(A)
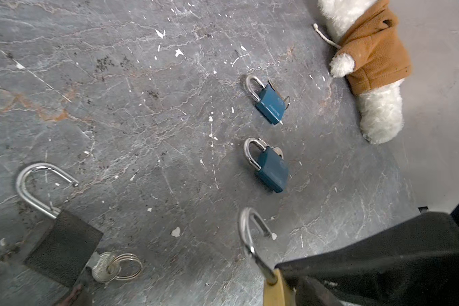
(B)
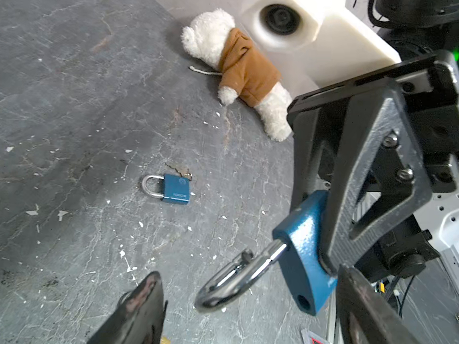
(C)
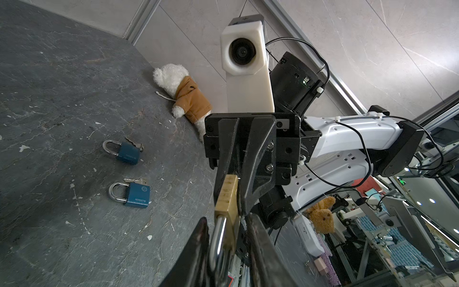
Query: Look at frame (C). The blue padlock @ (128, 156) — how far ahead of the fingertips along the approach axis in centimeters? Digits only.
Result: 19.7
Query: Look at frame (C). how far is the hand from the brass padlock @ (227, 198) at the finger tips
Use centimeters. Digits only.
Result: 1.9
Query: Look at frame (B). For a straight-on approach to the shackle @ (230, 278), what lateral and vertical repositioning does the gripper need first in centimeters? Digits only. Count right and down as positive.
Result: -0.7, -0.1
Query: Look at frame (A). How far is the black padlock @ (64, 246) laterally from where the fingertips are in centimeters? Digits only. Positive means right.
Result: -7.3
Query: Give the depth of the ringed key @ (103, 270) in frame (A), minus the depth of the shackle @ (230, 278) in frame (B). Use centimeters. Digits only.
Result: 4.3
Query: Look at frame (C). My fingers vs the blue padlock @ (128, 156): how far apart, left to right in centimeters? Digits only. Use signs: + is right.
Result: -18.8
